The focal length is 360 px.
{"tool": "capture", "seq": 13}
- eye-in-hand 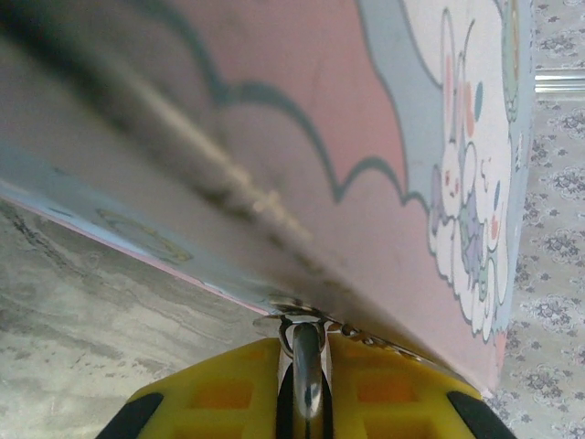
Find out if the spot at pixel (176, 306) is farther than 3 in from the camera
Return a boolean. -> True
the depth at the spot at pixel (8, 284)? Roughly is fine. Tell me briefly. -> Roughly 3 in.
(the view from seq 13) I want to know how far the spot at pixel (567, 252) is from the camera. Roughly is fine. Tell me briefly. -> Somewhere near 24 in.
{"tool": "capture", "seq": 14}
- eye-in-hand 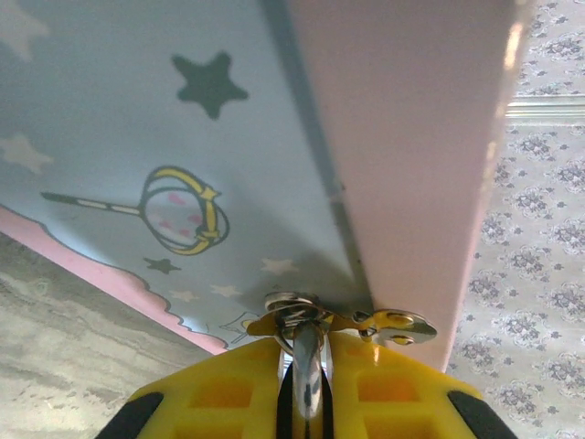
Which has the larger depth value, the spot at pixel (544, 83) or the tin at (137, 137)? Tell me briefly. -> The spot at pixel (544, 83) is deeper.
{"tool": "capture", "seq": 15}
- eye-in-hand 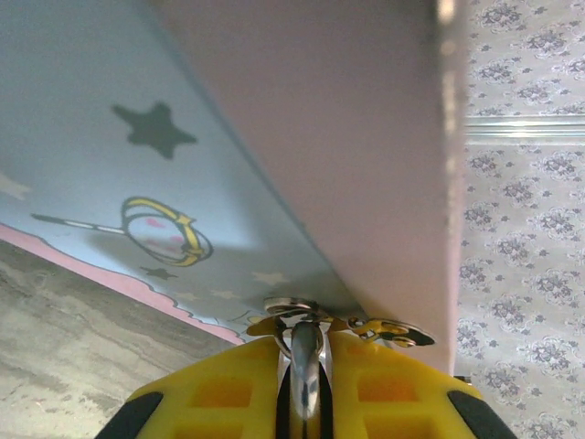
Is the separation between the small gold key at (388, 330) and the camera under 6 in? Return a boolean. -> True
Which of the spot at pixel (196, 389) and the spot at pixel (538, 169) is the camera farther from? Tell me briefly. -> It's the spot at pixel (538, 169).
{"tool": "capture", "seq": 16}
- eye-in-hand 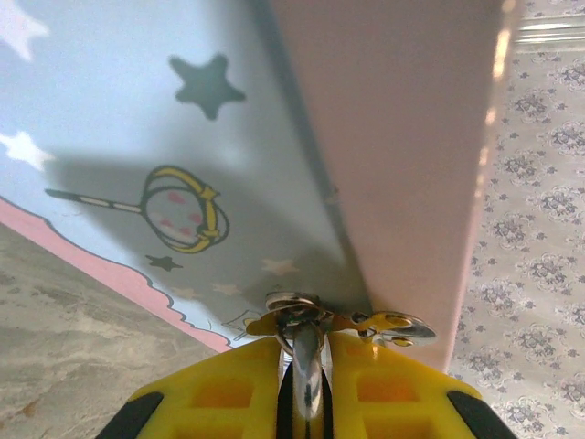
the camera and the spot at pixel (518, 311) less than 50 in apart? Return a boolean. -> True
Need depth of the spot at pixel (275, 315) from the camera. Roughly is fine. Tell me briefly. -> Estimated at 3 in.
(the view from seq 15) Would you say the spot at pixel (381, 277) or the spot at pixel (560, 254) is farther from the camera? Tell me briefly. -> That would be the spot at pixel (560, 254).
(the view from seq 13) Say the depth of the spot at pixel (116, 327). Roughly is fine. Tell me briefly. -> Around 4 in.
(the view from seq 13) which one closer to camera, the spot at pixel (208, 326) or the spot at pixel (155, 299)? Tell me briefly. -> the spot at pixel (155, 299)
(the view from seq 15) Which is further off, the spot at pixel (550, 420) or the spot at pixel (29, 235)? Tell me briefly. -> The farther one is the spot at pixel (550, 420).
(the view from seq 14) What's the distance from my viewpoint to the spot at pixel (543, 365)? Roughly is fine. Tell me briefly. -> 23 in or so.
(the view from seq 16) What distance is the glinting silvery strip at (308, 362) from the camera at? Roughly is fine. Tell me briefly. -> 3 in or so.
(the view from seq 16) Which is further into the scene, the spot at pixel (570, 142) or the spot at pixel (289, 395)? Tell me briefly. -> Looks like the spot at pixel (570, 142).
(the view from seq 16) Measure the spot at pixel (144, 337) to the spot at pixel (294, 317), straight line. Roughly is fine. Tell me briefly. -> It comes to 3 in.
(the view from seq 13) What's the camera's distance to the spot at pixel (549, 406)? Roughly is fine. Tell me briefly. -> I'd say 22 in.
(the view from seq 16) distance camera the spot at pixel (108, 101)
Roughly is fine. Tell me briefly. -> 2 in.
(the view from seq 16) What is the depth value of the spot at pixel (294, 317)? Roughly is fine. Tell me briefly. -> 3 in or so.
